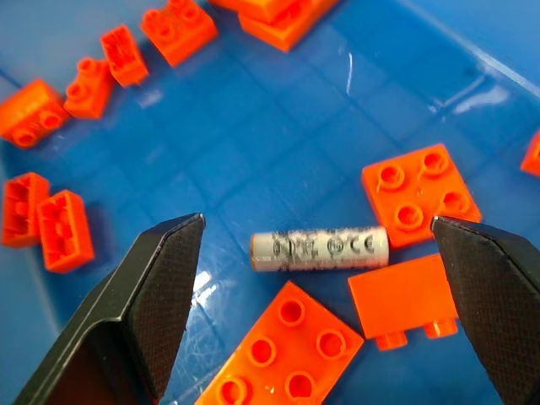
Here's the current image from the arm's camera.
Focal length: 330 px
Operator: Estimate the physical length of the battery from the picture.
[a] 24 mm
[b] 48 mm
Robot: [b] 48 mm
Operator: Give me the width of the battery, please. [millimetres]
Robot: 14 mm
